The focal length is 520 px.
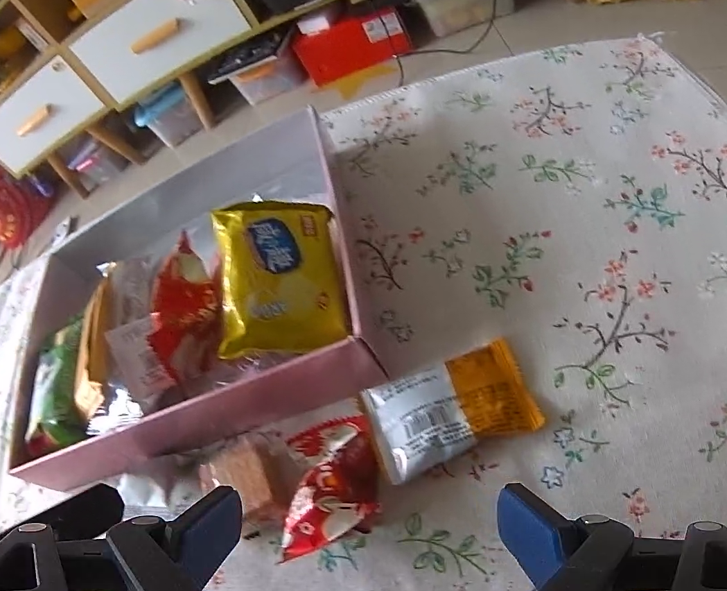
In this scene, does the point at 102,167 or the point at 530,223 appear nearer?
the point at 530,223

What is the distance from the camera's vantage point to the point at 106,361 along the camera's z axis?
0.846 ft

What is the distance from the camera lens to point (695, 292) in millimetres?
203

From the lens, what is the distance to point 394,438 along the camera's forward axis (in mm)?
208

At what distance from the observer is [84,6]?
2.666 feet

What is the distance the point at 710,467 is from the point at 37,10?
4.037ft

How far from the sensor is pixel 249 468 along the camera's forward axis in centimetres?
22.0

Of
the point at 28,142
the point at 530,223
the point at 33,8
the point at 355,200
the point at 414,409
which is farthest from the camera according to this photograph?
the point at 28,142

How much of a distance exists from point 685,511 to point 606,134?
0.703 feet

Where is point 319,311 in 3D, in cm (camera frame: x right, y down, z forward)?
(-1.9, 0.7, 22.4)

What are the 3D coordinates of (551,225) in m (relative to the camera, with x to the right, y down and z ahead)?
(0.096, -0.038, 0.255)

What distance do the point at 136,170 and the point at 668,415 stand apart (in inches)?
49.60

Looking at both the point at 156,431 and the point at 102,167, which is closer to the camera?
the point at 156,431

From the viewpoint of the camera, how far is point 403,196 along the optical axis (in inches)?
12.05

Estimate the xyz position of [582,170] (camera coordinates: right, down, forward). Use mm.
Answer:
(121, -73, 267)

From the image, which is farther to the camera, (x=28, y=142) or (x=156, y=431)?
(x=28, y=142)

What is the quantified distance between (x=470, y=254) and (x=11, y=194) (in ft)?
4.69

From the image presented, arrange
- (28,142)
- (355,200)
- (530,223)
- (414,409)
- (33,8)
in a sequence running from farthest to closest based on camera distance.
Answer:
(28,142), (33,8), (355,200), (530,223), (414,409)

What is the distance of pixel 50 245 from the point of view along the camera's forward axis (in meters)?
1.19

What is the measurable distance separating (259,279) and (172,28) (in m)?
0.90

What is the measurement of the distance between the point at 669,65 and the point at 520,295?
0.717ft

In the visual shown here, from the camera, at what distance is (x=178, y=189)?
0.36 metres

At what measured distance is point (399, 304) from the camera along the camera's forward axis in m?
0.26
